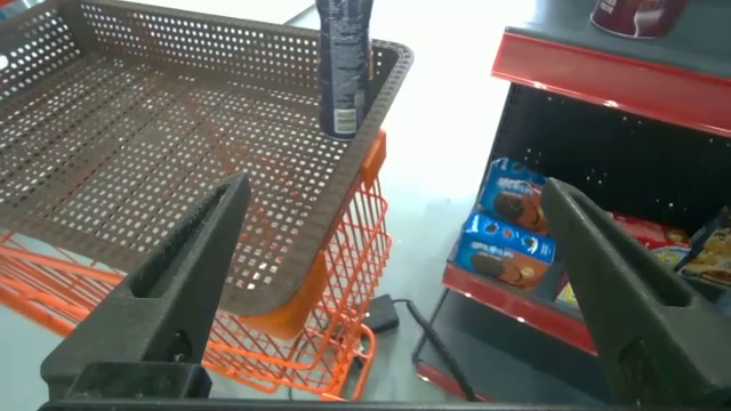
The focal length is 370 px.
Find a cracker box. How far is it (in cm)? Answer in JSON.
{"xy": [504, 251], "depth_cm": 56.4}
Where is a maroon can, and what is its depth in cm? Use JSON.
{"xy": [641, 18], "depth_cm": 31.2}
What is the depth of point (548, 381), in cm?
89.7
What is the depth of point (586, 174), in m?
0.661
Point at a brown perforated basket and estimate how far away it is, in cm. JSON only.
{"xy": [158, 97], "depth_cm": 50.1}
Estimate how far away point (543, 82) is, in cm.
33.6
